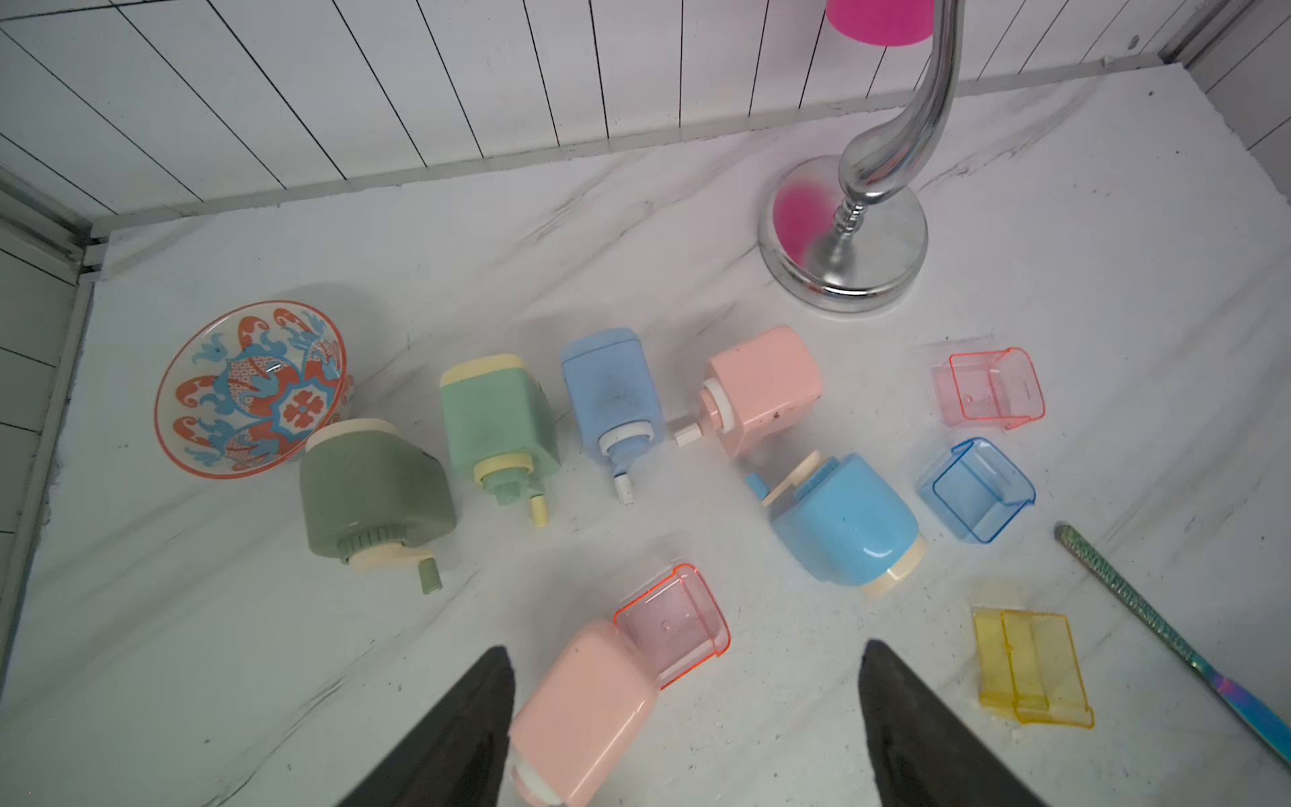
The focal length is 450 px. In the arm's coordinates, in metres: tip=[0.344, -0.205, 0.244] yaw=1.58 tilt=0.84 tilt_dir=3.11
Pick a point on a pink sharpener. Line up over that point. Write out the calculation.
Pink sharpener: at (575, 727)
Where the gripper would land: (655, 614)
Error right in the image ≈ -0.039 m
Error up in the image ≈ -0.044 m
Image right, in the arm's axes = (cos(yaw), sin(yaw)) = (cos(1.58), sin(1.58)) = (-0.009, 1.000)
Image up, in the arm's axes = (-sin(yaw), cos(yaw)) = (-1.000, -0.009)
Move = error right · image right + error up · image up = -0.039 · (-0.009, 1.000) + (-0.044) · (-1.000, -0.009) = (0.044, -0.039) m
Target = tip + move = (0.344, -0.205) + (0.044, -0.039) = (0.388, -0.244) m
Length of the move = √(0.044² + (-0.039)²) = 0.059 m
Lined up to begin with (within 0.02 m)? 0.059 ≥ 0.02, so no
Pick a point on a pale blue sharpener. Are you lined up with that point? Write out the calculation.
Pale blue sharpener: at (602, 362)
Where the gripper would land: (655, 614)
Error right in the image ≈ -0.034 m
Error up in the image ≈ 0.137 m
Image right, in the arm's axes = (cos(yaw), sin(yaw)) = (cos(1.58), sin(1.58)) = (-0.009, 1.000)
Image up, in the arm's axes = (-sin(yaw), cos(yaw)) = (-1.000, -0.009)
Move = error right · image right + error up · image up = -0.034 · (-0.009, 1.000) + 0.137 · (-1.000, -0.009) = (-0.137, -0.035) m
Target = tip + move = (0.344, -0.205) + (-0.137, -0.035) = (0.207, -0.240) m
Length of the move = √((-0.137)² + (-0.035)²) = 0.141 m
Lined up (within 0.02 m)? 0.141 ≥ 0.02, so no
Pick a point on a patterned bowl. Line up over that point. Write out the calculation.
Patterned bowl: at (257, 382)
Where the gripper would land: (655, 614)
Error right in the image ≈ -0.300 m
Error up in the image ≈ 0.153 m
Image right, in the arm's axes = (cos(yaw), sin(yaw)) = (cos(1.58), sin(1.58)) = (-0.009, 1.000)
Image up, in the arm's axes = (-sin(yaw), cos(yaw)) = (-1.000, -0.009)
Move = error right · image right + error up · image up = -0.300 · (-0.009, 1.000) + 0.153 · (-1.000, -0.009) = (-0.150, -0.301) m
Target = tip + move = (0.344, -0.205) + (-0.150, -0.301) = (0.194, -0.506) m
Length of the move = √((-0.150)² + (-0.301)²) = 0.336 m
Lined up to begin with (within 0.02 m)? 0.336 ≥ 0.02, so no
